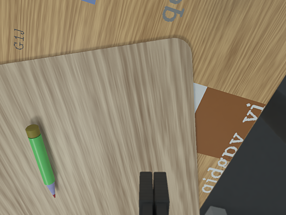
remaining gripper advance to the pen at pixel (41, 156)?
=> about 7.9 centimetres
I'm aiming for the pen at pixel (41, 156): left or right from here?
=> left
